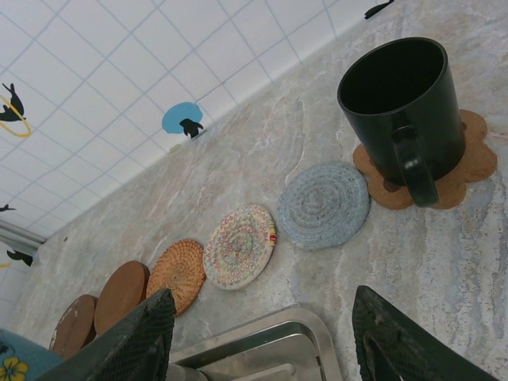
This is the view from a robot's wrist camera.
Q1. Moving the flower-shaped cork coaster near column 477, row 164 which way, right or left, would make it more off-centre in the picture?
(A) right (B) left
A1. A

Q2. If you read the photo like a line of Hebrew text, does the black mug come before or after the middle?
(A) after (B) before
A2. B

